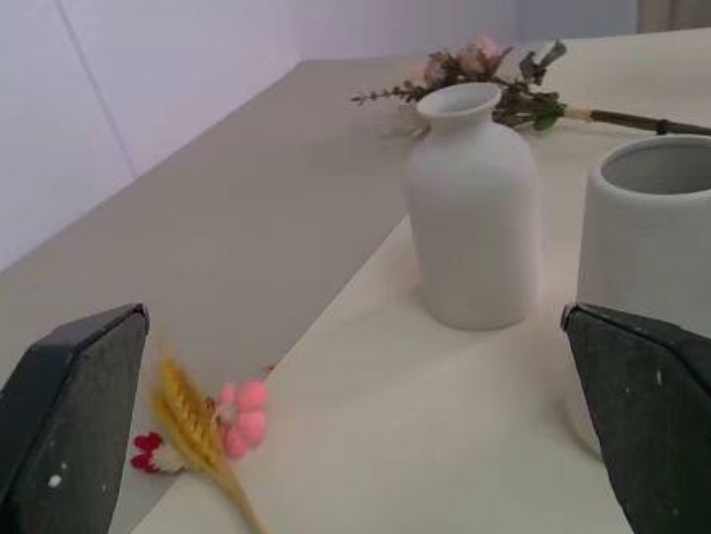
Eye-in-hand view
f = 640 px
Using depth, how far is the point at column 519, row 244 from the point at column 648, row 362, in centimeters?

around 30.7 centimeters

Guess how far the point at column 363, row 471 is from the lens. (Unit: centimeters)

around 33.1 centimeters

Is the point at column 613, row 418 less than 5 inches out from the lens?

yes

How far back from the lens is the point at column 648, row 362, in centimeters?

around 8.3 centimeters

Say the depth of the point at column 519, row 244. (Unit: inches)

around 15.1 inches

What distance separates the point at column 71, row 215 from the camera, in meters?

around 0.713 meters

